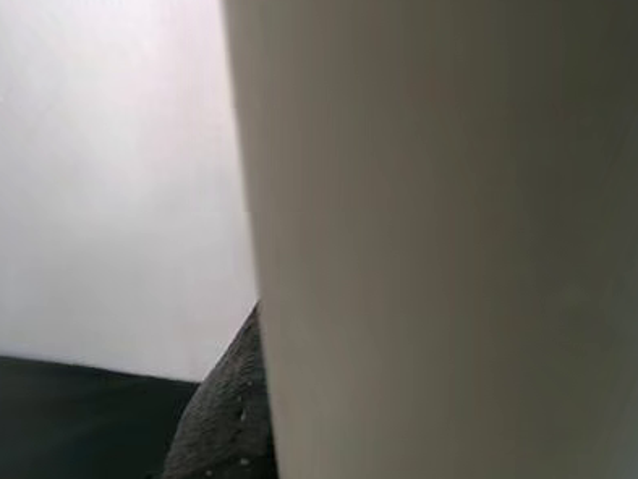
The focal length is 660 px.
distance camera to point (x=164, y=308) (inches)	20.8
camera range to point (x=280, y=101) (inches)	2.5
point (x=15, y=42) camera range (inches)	17.0
